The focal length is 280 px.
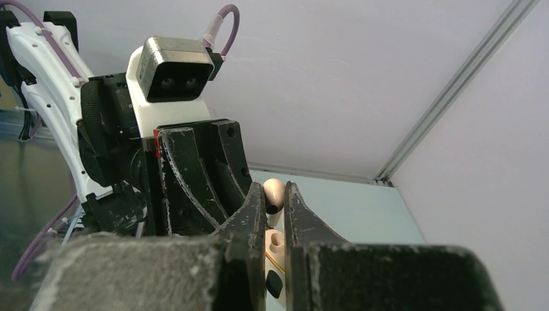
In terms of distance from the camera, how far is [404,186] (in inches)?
35.43

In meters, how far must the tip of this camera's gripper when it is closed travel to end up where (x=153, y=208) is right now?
0.108

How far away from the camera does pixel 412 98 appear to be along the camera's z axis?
77.4 cm

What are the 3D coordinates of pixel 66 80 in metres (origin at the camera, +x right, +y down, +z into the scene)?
(-0.252, -0.090, 0.330)

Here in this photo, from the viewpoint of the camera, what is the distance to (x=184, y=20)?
572 mm

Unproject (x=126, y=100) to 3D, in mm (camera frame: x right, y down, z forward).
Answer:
(-130, -48, 239)

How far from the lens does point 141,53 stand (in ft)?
0.599

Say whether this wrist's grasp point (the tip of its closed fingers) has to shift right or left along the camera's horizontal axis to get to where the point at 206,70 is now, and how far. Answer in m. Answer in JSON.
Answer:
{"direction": "left", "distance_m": 0.048}

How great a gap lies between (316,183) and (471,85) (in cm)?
48.3

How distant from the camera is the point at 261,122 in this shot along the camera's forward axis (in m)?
0.772

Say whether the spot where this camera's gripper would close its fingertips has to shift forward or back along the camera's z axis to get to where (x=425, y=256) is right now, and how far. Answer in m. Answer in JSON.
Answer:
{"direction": "back", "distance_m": 0.116}

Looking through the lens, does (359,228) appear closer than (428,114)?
Yes

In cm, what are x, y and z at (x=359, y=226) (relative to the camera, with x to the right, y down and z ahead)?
(22.5, 19.2, 75.8)

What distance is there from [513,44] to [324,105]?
0.448 m

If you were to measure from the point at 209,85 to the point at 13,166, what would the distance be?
44.8cm

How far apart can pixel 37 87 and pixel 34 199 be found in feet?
0.906

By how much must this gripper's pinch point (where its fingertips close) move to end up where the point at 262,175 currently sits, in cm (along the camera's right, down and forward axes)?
(-4.0, 3.7, 64.5)

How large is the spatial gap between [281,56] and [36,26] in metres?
0.440

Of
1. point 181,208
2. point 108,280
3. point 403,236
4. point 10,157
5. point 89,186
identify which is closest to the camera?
point 108,280

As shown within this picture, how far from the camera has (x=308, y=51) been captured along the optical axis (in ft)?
2.125

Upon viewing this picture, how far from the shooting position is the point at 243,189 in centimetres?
20.6

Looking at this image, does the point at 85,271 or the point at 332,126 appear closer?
the point at 85,271

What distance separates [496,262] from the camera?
0.608 metres

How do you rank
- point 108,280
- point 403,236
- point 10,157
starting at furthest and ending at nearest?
1. point 403,236
2. point 10,157
3. point 108,280

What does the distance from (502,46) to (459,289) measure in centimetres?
85.4

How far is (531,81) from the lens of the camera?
588 millimetres

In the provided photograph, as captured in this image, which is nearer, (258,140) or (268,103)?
(268,103)
